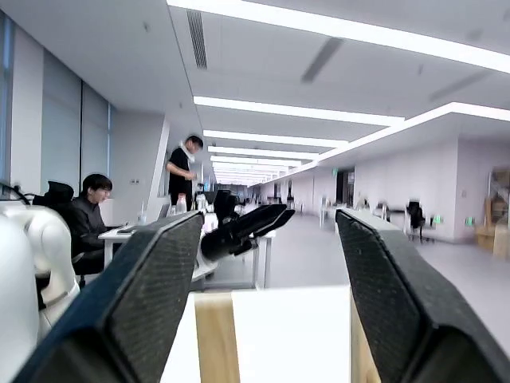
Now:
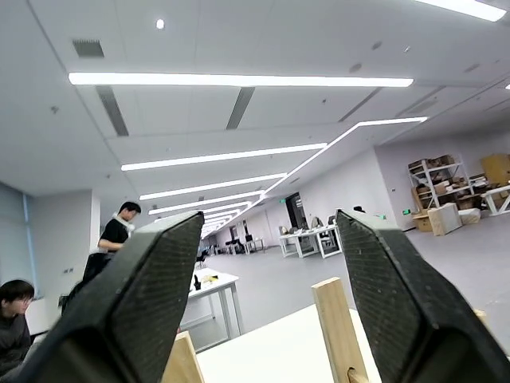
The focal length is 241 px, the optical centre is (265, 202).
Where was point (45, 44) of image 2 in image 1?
out of view
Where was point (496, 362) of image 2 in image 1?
on the gripper
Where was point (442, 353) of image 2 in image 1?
on the gripper
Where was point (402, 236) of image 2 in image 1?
on the gripper
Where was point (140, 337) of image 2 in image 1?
on the gripper
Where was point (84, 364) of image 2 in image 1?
on the gripper
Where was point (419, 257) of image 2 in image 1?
on the gripper
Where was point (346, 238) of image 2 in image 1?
on the gripper
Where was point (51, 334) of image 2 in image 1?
on the gripper
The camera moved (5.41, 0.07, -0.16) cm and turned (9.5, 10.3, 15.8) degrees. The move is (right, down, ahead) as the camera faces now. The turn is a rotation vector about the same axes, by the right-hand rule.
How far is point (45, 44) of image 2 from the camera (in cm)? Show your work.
Match in image 1: out of view, so can't triangulate
Depth by eye ≈ 159.2 cm
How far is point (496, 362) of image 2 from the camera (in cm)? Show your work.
Match in image 1: it moves with the camera, so can't triangulate
Depth by eye ≈ 4.2 cm
